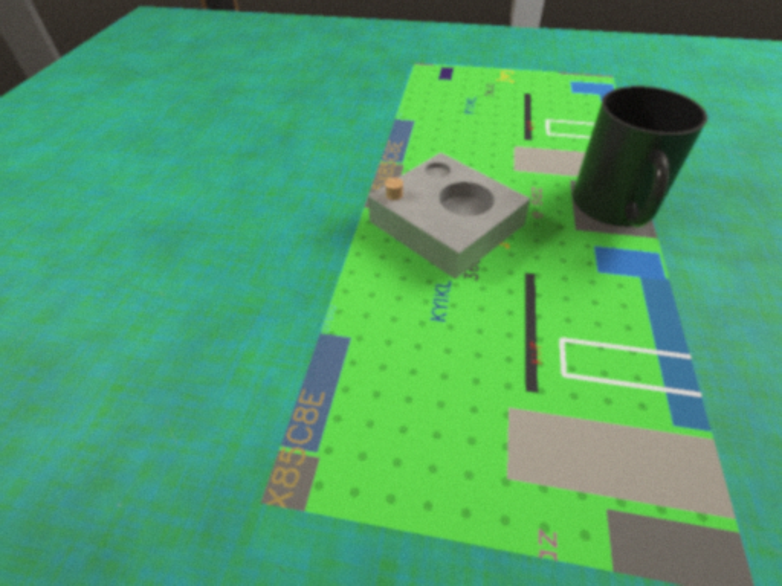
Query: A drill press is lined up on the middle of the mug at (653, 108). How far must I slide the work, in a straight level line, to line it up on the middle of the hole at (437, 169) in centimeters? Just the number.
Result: 16.8
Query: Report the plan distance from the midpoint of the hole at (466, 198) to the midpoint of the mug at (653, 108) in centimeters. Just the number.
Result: 15.0
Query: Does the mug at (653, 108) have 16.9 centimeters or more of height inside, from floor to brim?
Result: no
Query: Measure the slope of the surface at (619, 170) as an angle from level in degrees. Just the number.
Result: 89
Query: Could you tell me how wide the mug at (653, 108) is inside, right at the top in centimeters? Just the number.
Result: 7.4
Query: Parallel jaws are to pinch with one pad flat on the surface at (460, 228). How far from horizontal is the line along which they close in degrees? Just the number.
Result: 90
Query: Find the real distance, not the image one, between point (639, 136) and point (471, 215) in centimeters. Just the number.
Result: 14.0
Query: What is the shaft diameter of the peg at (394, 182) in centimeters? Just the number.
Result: 1.5
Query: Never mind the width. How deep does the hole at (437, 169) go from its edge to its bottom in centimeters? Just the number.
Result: 0.6
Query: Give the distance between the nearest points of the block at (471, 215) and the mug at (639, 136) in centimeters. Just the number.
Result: 5.9
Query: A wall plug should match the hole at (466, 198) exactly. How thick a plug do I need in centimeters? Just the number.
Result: 4.7
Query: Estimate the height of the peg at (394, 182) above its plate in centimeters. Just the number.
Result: 1.3
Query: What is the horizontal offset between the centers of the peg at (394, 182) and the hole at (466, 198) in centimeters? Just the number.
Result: 6.2
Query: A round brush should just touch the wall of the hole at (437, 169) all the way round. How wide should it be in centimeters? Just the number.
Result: 2.4
